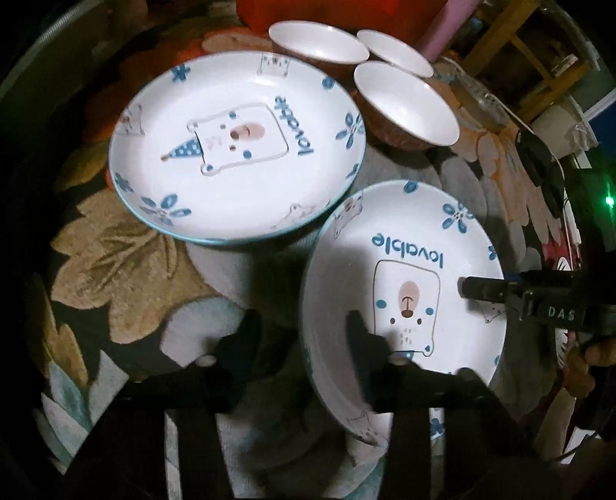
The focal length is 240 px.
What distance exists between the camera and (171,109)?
0.481 feet

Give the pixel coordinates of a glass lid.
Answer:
[481,100]

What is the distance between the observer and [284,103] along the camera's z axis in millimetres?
178

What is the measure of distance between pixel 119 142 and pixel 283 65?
153 mm

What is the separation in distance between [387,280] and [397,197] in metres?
0.059

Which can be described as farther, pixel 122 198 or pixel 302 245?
pixel 302 245

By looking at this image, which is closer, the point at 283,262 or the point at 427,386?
the point at 427,386

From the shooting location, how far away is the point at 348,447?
0.433 ft

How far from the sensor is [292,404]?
13.4cm

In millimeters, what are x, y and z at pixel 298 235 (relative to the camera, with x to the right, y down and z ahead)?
(-6, -14, 162)

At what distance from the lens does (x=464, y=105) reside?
0.284m

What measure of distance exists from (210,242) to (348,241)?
0.086 meters

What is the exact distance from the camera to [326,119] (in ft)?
0.570

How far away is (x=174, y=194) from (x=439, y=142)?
0.699 ft

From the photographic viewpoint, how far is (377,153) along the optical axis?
0.200 m

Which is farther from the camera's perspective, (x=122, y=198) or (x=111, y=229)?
(x=111, y=229)

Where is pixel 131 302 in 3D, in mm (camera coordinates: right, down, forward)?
(-119, 31, 126)

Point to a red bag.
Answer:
(335, 15)

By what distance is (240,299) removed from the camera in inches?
5.70
